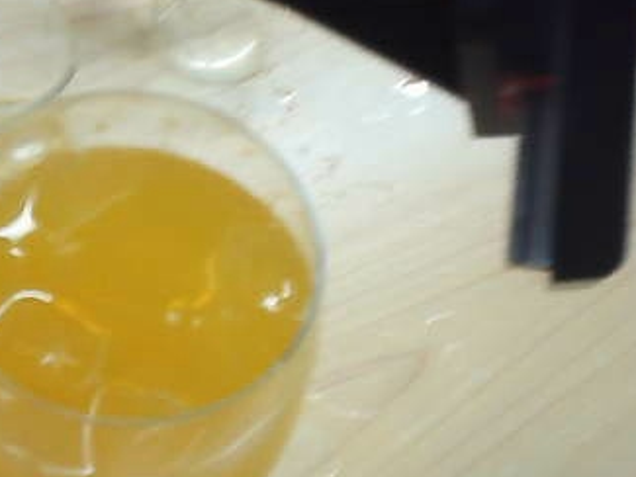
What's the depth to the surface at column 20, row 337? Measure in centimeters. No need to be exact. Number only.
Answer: 15
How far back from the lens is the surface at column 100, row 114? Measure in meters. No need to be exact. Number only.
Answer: 0.16
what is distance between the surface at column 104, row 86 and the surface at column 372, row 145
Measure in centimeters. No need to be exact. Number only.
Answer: 13
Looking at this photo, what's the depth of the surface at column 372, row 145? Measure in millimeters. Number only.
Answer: 425
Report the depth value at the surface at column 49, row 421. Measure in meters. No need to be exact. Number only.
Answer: 0.13
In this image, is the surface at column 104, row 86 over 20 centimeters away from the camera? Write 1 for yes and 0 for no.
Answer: 1
